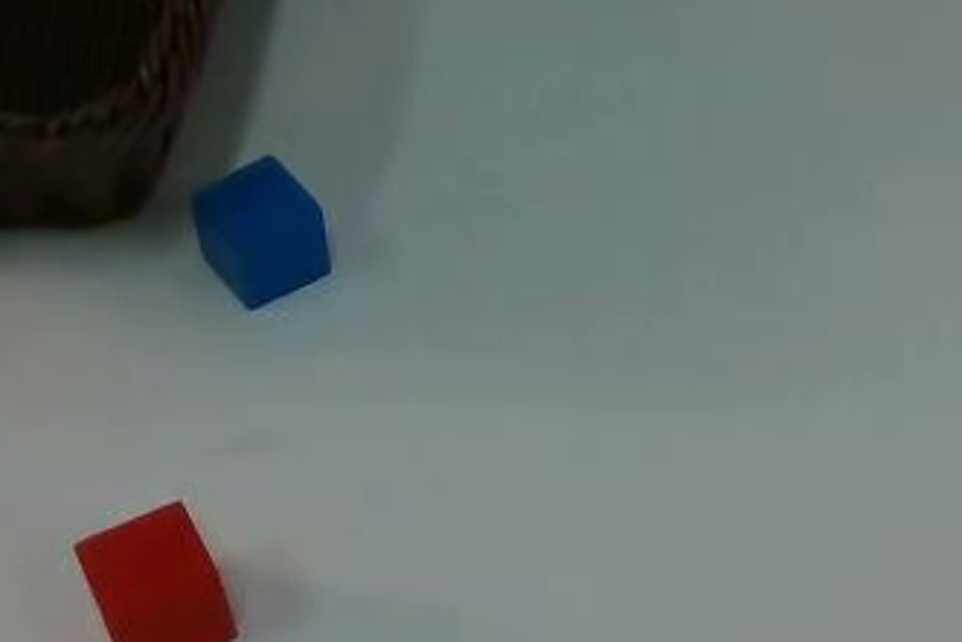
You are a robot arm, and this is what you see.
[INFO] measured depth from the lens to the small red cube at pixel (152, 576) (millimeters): 439
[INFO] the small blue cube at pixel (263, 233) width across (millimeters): 39
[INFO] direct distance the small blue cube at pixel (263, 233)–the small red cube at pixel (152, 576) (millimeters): 122
